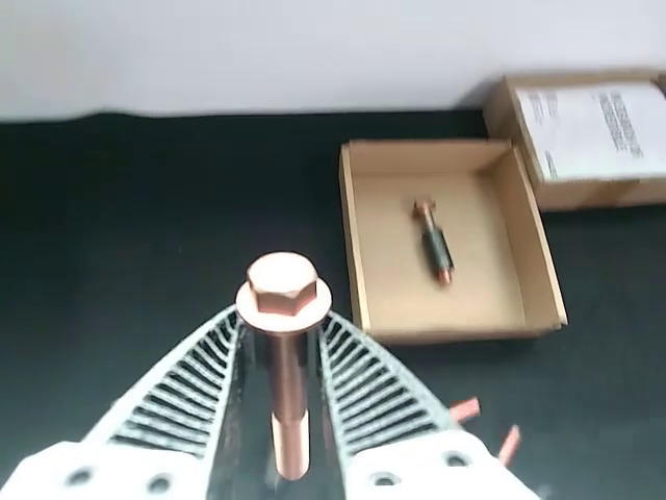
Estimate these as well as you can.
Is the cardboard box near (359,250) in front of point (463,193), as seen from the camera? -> yes
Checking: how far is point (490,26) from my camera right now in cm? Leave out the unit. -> 38.4
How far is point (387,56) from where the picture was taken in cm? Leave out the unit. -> 40.5
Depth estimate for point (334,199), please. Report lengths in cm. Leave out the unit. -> 40.7
